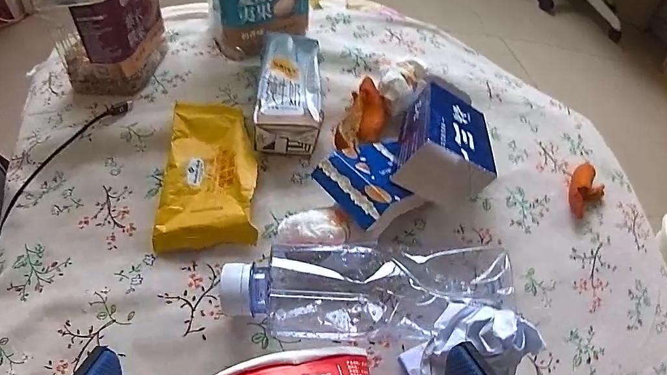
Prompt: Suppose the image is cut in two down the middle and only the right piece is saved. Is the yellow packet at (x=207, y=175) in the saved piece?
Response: no

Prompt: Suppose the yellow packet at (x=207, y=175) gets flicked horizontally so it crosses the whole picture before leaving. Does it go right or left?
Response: right

